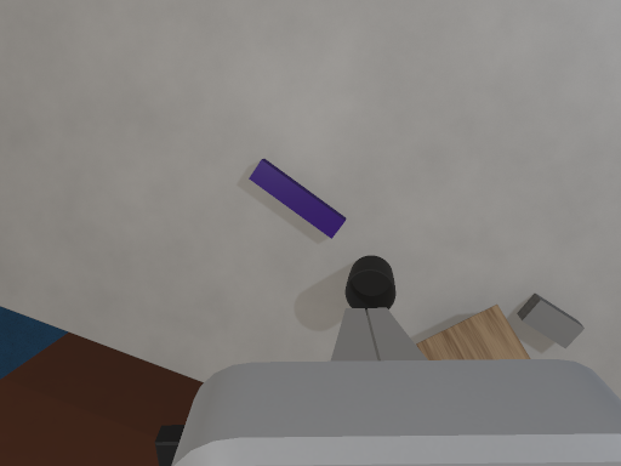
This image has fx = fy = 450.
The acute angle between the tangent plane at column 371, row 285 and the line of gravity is 90 degrees.
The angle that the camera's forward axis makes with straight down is 17 degrees.
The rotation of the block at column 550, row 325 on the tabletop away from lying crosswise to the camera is 32 degrees.
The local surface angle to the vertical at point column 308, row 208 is 90 degrees.
